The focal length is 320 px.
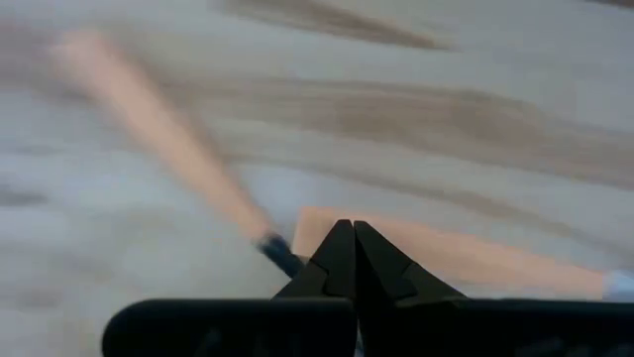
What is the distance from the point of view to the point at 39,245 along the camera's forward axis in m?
0.13

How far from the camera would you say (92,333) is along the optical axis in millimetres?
119

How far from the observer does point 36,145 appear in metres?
0.14

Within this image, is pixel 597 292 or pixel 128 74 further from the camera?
pixel 128 74

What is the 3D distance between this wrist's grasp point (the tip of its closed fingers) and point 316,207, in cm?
2.3

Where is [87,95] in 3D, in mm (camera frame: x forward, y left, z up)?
(139, 101, 37)

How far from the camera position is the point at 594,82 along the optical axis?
136 millimetres

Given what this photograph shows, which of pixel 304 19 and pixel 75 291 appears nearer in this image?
pixel 75 291

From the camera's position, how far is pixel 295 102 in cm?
13.7

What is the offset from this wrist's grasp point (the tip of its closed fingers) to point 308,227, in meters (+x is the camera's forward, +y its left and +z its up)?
(0.018, 0.014, -0.001)

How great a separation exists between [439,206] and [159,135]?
0.12 m

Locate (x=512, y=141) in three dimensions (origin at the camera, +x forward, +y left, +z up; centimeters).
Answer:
(13.2, -8.1, 1.6)

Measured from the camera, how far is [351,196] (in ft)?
0.42

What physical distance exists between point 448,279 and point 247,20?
140 millimetres

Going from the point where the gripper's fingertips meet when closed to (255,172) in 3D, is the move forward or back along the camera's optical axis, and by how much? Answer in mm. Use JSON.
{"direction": "forward", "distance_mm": 22}

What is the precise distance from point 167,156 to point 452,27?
0.14m

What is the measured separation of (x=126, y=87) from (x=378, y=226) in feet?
0.41

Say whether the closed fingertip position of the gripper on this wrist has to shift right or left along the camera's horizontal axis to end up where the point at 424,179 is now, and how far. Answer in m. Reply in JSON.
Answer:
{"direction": "right", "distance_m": 0.033}

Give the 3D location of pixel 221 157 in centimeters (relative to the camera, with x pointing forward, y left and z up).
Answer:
(13.2, 4.0, 0.9)

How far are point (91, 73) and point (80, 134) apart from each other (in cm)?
2.8

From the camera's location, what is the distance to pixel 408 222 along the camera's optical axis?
0.412 ft

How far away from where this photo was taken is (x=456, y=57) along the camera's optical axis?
0.14 meters

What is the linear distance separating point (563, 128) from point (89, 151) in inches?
7.85

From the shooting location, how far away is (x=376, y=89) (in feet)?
0.45

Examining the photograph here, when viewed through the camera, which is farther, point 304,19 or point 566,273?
point 304,19
